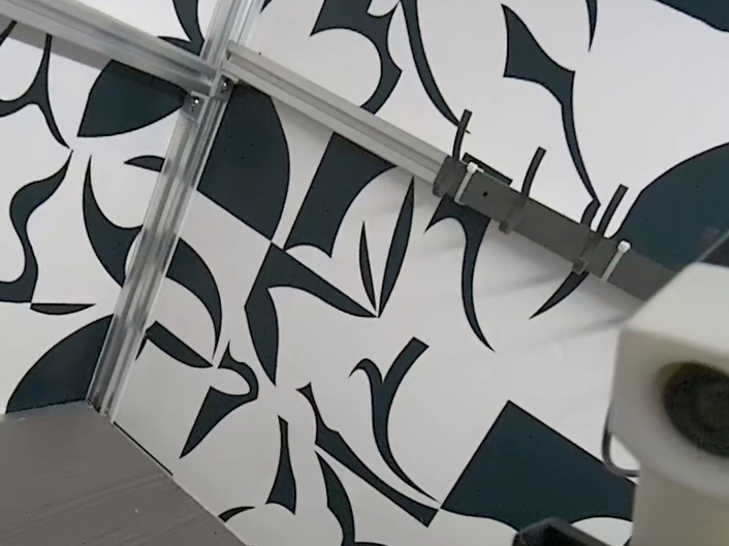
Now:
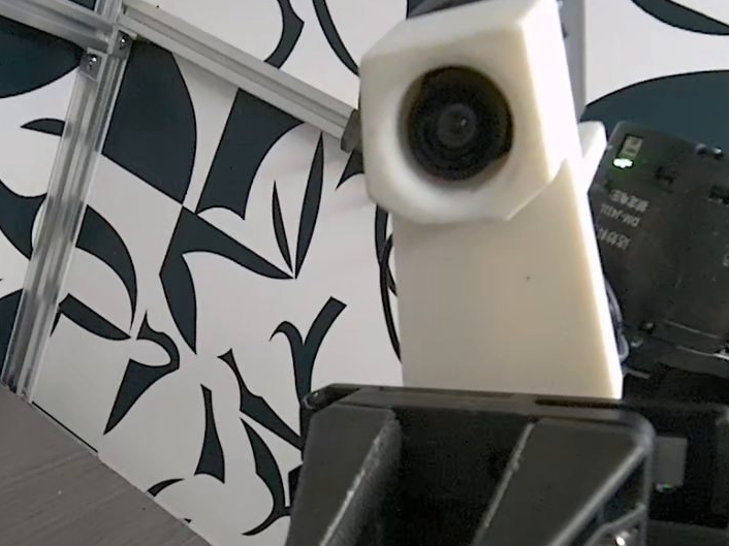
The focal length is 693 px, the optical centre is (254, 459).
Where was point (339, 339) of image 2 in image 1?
[418, 378]
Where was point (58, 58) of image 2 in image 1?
[163, 100]
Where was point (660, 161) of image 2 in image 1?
moved
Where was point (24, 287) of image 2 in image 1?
[114, 312]
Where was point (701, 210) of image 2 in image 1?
moved
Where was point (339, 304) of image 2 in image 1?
[421, 345]
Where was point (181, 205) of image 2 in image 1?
[269, 242]
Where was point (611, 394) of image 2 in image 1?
moved
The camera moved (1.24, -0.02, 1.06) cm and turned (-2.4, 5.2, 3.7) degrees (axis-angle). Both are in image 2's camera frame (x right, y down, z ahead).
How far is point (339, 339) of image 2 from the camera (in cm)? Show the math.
In image 1: (418, 378)
Lens distortion: small
With the camera's turn undone = (418, 378) rotated by (2.4, -5.2, -3.7) degrees = (347, 342)
Disparity in x = 347 - 339 = 8 px, too small to triangulate
Estimated depth ≈ 75.8 cm
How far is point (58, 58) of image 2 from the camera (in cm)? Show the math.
In image 1: (163, 100)
Lens distortion: small, but non-square pixels can throw off triangulation
Estimated depth ≈ 76.4 cm
